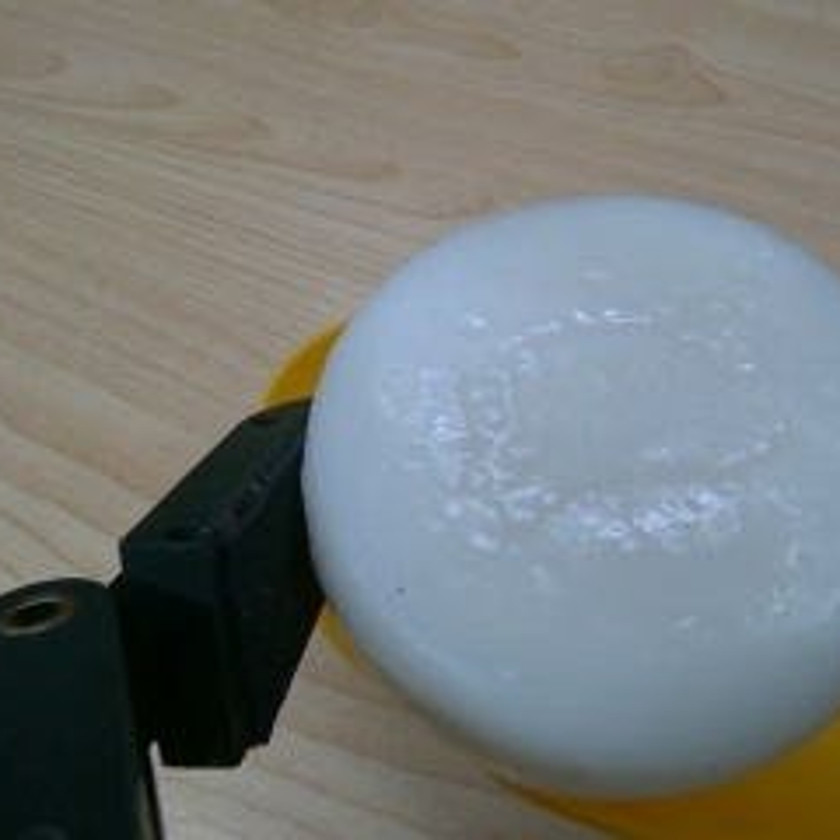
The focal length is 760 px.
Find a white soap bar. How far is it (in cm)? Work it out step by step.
Location: (621, 474)
Edges: (401, 270), (839, 708)
Size in the image = √((839 − 401)² + (708 − 270)²) = 619 px
True size ≈ 6.1 cm
Depth = focal length × true size ÷ size in the image = 760 × 6.1 ÷ 619 = 7.5 cm
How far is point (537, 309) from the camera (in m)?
0.078
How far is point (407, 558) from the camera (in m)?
0.070
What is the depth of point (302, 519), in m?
0.084
